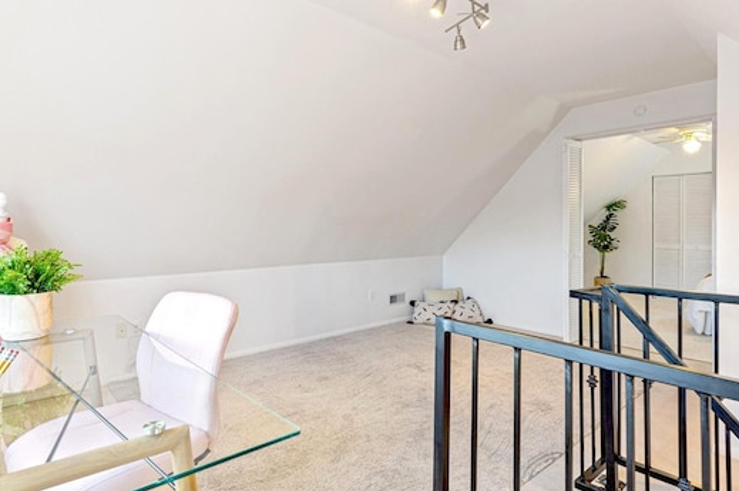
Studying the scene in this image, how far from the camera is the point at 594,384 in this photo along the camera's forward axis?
1.99 m

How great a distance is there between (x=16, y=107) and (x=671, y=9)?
334cm

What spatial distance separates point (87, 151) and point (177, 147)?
0.48 m

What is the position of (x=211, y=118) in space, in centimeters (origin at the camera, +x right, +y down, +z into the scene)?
(-94, -75, 258)

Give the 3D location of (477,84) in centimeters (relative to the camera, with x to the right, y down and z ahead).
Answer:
(82, -124, 348)

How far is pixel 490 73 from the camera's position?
134 inches

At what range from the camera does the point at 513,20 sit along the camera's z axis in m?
2.56

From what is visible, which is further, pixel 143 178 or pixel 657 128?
pixel 657 128

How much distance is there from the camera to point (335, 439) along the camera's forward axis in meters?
2.43

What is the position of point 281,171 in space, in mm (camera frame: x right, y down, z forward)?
(-651, -541, 3217)

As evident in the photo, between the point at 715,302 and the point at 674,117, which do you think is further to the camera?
the point at 674,117

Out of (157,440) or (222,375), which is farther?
(222,375)

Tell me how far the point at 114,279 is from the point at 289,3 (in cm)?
227

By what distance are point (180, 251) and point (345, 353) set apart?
5.54 feet

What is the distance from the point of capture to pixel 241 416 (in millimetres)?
1260

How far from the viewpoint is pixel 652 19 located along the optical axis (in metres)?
2.60

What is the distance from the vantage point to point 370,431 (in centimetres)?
254

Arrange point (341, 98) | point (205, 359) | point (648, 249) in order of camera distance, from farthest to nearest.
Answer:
point (648, 249) > point (341, 98) > point (205, 359)

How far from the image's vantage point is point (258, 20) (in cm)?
223

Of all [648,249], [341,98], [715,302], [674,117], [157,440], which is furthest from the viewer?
[648,249]

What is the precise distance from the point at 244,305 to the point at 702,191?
21.7 feet

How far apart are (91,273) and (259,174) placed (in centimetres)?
136

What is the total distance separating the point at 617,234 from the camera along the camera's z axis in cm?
766
